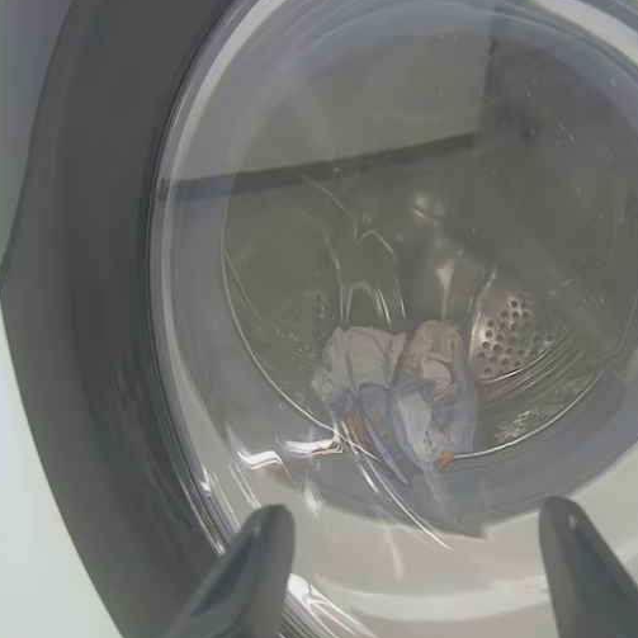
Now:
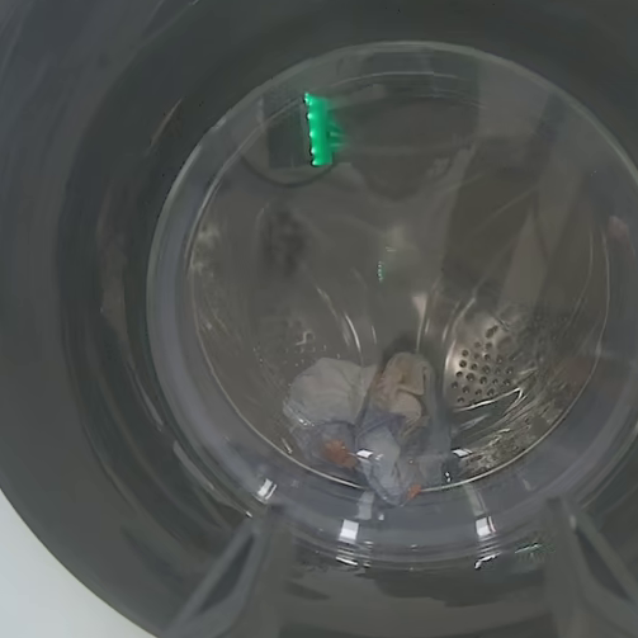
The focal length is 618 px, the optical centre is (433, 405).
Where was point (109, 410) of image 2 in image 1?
[155, 381]
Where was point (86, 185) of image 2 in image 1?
[131, 164]
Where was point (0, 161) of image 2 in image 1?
[50, 142]
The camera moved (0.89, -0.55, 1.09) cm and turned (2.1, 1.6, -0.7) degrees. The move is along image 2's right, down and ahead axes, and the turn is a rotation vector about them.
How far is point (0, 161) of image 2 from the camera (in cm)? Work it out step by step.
Same point in image 1: (50, 142)
Lens distortion: too large to triangulate
Estimated depth ≈ 26.5 cm
